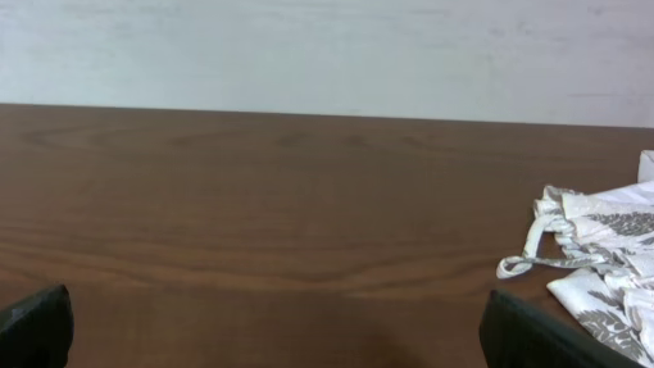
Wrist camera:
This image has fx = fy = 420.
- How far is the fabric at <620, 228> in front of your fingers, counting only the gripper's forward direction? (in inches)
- Approx. 9 inches.
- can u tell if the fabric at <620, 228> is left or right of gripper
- Right.
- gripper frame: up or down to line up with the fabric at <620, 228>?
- Down.
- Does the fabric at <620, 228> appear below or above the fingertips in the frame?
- Above.
